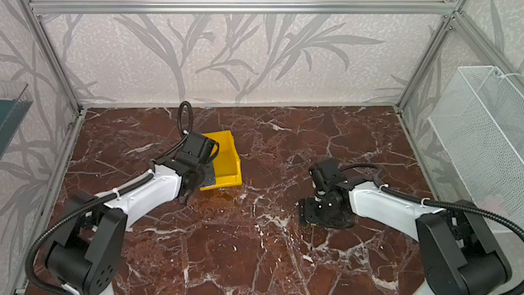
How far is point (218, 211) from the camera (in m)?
0.976
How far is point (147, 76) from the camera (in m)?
1.180
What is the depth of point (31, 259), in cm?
44.8
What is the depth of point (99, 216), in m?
0.519
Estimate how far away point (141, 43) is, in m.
1.079
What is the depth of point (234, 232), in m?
0.937
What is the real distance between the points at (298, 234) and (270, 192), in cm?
14.5
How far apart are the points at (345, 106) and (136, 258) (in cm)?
86.9
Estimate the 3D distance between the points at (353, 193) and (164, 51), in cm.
73.4
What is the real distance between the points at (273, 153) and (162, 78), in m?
0.459
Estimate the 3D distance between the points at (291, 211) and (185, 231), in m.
0.302
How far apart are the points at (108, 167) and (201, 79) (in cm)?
42.6
